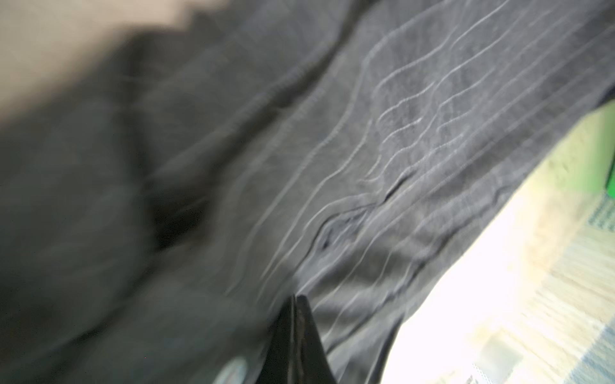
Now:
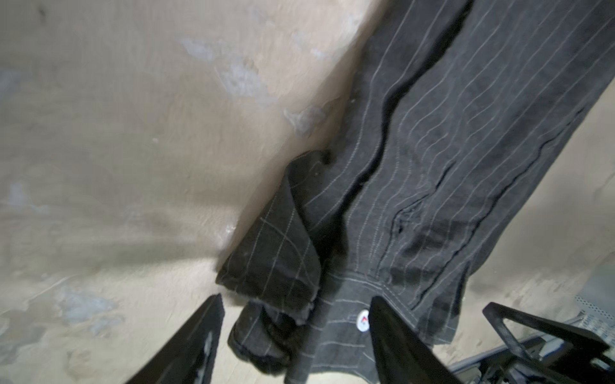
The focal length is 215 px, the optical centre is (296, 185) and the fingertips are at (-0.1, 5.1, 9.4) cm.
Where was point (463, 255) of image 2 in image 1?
[399, 301]
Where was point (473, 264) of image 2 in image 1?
[407, 316]
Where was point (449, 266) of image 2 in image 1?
[380, 313]
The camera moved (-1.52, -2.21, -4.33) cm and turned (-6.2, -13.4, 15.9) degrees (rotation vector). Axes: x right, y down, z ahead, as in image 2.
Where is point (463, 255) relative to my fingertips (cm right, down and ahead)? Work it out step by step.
Match in image 1: (399, 301)
Lens distortion: small
Without the rotation = (399, 301) rotated by (6.2, 13.4, -15.9) degrees = (493, 246)
Disparity in x = 493 - 463 = 30 px
Pixels from centre = 493 - 296 = 197 px
Depth = (focal length · move right - pixels from centre · move ahead) / disparity = (215 · (-1.52) - 197 · (-4.33)) / 30 = (-326.8 - (-853.01)) / 30 = 526.21 / 30 = 17.5 cm
Right of the camera ≈ 13.7 cm
Down from the camera ≈ 5.3 cm
Offset = (right, down, depth) - fingertips = (13.7, 5.3, 17.5) - (-0.1, 5.1, 9.4) = (13.8, 0.2, 8.1) cm
Between the fingers? no
